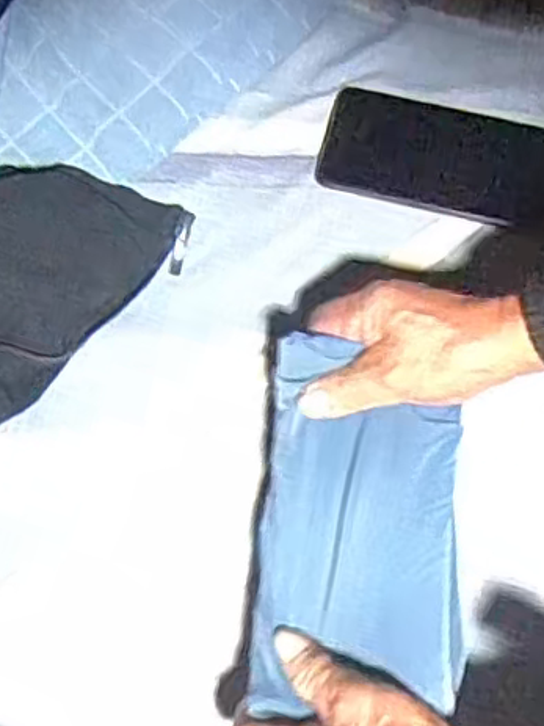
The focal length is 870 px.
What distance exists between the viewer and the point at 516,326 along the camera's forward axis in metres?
0.449

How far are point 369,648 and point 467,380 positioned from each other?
0.504 ft

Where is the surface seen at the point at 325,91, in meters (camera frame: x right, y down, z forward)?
(0.038, -0.192, 0.615)

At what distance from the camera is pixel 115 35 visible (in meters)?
0.596

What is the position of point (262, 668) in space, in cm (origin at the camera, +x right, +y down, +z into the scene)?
(-0.5, 16.6, 46.8)

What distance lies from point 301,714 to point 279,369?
7.40 inches

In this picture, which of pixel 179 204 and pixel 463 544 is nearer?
pixel 463 544

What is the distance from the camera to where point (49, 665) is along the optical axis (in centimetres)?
53.8

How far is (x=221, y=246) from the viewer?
598mm

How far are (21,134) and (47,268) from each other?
102 mm

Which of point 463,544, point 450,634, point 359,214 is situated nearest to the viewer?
point 450,634

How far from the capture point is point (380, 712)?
1.374 feet

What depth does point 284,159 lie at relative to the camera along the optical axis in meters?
0.606

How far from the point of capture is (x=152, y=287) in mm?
592

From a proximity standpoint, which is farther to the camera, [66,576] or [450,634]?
[66,576]

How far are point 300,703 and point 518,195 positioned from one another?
0.357 meters

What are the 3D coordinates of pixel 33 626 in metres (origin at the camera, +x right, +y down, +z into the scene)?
(-0.151, 0.167, 0.549)

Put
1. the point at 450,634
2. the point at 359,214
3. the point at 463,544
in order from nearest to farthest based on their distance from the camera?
the point at 450,634, the point at 463,544, the point at 359,214

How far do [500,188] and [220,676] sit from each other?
14.47 inches

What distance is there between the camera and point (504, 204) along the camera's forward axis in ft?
1.932

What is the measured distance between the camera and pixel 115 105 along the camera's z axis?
0.590 metres

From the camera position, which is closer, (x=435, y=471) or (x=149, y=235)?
(x=435, y=471)

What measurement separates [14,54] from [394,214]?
0.277 meters
